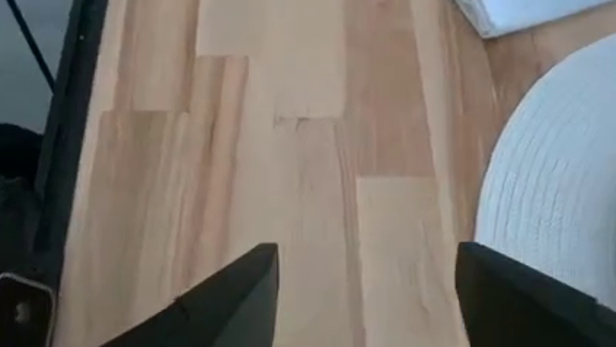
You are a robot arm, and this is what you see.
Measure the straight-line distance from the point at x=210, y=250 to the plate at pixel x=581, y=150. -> 0.210 meters
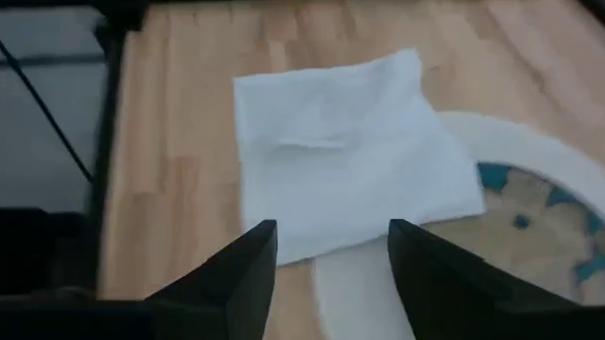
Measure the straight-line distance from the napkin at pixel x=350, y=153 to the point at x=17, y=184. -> 0.333 meters
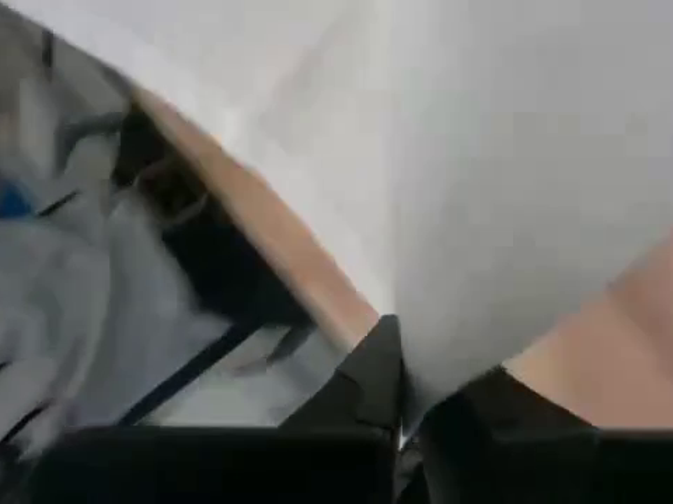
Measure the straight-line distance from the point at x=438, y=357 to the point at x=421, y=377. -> 0.007 meters
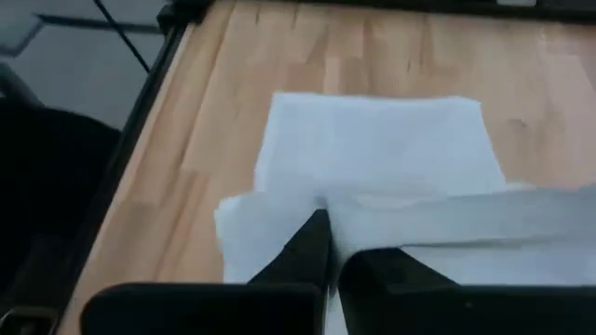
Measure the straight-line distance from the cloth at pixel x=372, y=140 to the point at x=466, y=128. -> 0.101 meters
